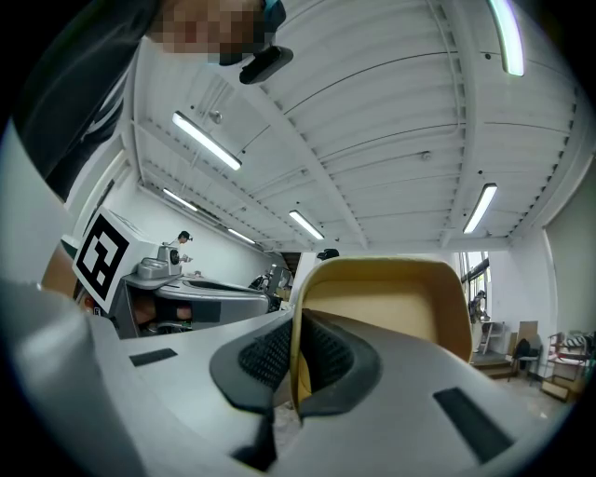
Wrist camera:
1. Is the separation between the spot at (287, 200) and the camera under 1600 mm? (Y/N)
N
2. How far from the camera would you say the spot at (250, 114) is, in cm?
156.0 cm from the camera.
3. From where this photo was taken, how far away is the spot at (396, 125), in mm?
Looks like 1264 mm.
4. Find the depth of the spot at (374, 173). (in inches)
80.3 in from the camera.
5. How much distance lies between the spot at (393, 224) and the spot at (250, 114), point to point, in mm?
The distance is about 3631 mm.
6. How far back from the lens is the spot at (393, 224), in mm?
Somewhere near 3074 mm.
